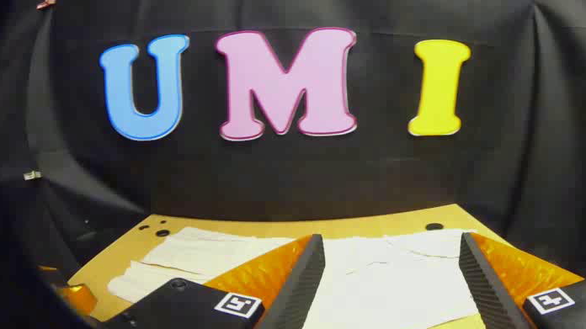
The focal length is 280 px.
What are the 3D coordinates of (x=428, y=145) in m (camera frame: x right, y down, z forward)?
(0.394, -0.055, 0.712)

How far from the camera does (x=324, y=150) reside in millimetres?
723

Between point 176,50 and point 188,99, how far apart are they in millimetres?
155

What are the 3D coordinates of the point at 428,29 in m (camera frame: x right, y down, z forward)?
(0.353, -0.424, 0.586)

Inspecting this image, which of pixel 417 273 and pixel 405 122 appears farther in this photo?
pixel 405 122

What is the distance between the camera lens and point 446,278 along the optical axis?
444 mm

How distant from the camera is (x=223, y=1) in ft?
1.917

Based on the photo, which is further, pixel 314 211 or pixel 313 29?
pixel 314 211

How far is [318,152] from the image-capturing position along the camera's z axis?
726 millimetres

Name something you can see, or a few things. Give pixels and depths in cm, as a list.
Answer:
- trousers (386, 290): 45.7 cm

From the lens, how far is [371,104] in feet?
2.199

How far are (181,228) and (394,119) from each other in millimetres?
753

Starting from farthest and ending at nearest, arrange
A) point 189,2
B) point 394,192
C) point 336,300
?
point 394,192 > point 189,2 > point 336,300

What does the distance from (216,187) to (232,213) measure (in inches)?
4.06

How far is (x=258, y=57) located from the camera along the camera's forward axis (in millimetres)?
636

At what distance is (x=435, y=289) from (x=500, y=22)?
0.905 meters

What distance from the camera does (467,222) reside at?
0.656 meters

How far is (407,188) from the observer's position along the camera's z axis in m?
0.764
